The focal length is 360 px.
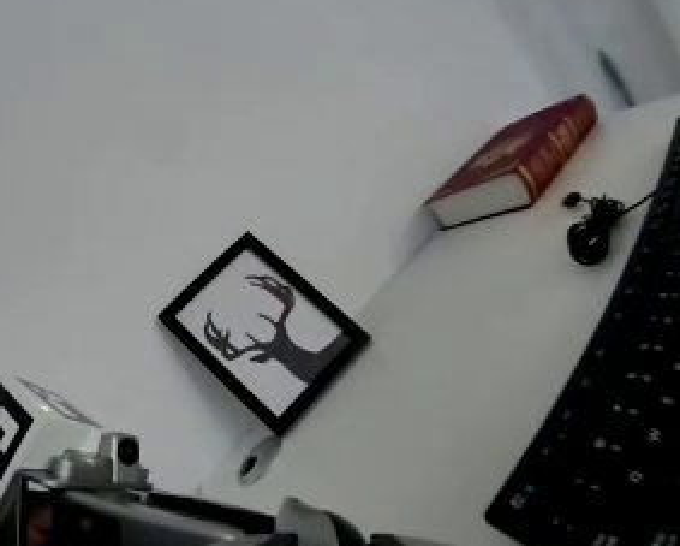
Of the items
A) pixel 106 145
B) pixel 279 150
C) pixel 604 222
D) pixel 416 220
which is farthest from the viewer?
pixel 416 220

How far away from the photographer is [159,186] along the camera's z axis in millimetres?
431

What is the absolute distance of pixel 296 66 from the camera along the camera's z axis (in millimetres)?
518

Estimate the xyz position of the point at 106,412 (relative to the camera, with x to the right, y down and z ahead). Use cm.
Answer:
(-28.5, 15.6, 37.1)

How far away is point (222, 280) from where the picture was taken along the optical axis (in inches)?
16.99

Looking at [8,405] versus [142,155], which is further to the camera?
[142,155]

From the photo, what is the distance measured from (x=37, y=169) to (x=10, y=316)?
177 mm

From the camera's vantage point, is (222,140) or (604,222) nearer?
(604,222)

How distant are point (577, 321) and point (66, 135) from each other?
0.559 m

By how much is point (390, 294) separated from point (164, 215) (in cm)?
30.7

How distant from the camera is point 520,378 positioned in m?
0.213

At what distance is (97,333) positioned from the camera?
382mm

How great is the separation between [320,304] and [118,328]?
0.245 m

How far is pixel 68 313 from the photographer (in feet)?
1.216

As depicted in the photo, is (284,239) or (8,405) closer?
(8,405)

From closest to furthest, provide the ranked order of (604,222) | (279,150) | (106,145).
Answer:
(604,222) → (106,145) → (279,150)

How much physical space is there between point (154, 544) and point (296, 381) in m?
0.266

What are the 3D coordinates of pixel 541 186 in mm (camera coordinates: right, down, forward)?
(248, -116, 427)

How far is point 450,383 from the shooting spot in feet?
0.842

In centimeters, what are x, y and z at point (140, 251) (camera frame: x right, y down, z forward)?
(-23.9, -3.4, 41.4)

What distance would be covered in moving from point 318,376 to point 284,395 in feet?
0.142

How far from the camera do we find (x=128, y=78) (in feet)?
1.390

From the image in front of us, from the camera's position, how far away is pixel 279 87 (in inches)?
19.89
